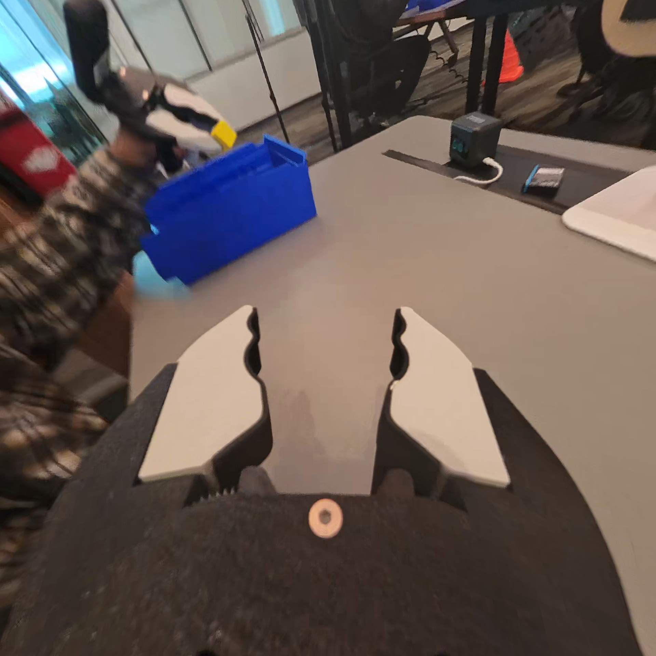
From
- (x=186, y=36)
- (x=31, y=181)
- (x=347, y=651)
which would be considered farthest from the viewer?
(x=186, y=36)

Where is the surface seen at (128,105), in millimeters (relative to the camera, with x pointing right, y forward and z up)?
(-254, 351, 283)

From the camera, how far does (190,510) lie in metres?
0.05

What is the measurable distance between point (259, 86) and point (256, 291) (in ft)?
16.65

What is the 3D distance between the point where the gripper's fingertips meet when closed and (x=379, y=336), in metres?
0.17

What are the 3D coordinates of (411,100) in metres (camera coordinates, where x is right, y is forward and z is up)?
(0.943, 3.120, 2.582)

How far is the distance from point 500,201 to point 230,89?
16.494ft

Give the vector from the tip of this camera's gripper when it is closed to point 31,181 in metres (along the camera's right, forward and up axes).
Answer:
(-0.554, 0.371, 0.265)

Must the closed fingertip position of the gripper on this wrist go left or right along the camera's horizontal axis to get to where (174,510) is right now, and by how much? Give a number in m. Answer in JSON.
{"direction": "left", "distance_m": 0.029}

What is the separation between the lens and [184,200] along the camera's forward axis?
1.844ft

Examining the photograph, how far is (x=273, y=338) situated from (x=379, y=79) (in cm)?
248.6

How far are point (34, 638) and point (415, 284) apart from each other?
34.7cm

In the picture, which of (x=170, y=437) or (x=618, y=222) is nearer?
(x=170, y=437)

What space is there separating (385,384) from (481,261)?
0.20 meters

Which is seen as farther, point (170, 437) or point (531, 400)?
point (531, 400)

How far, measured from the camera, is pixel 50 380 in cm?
34.1

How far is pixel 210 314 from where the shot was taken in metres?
0.41

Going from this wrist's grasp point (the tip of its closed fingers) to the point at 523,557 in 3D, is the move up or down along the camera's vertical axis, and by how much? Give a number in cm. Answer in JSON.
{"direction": "down", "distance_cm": 4.9}

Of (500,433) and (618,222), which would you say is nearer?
(500,433)

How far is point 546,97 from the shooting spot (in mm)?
2268

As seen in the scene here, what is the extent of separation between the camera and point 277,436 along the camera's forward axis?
0.26 metres

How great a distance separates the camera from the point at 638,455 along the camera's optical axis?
7.27 inches

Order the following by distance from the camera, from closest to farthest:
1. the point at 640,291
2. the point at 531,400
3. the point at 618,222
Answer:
the point at 531,400, the point at 640,291, the point at 618,222

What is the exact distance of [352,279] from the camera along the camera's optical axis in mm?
374

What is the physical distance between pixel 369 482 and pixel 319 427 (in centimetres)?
6.4

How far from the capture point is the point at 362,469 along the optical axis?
0.23m

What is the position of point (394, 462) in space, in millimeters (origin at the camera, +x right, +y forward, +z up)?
(18, 74, -36)
